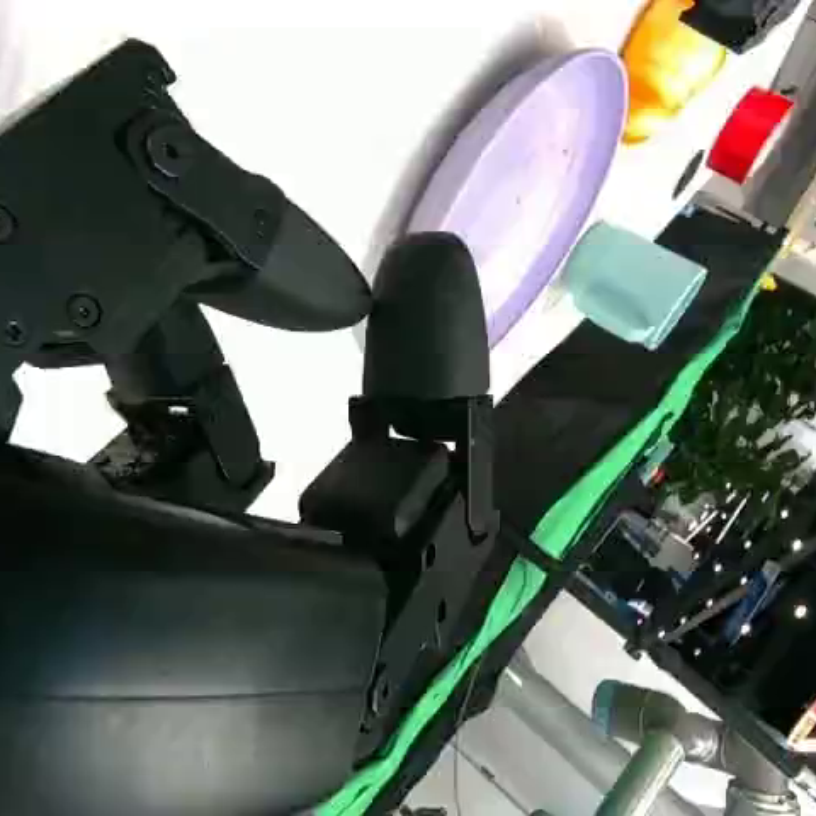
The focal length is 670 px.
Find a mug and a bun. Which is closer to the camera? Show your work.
Mug: at (631, 281), depth ≈ 52.5 cm
Bun: at (662, 62), depth ≈ 37.9 cm
Depths: 37.9 < 52.5
Closer: bun
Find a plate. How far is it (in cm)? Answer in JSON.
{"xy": [536, 170], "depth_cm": 37.7}
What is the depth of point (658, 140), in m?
0.55
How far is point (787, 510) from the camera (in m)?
4.58
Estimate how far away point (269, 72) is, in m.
0.20
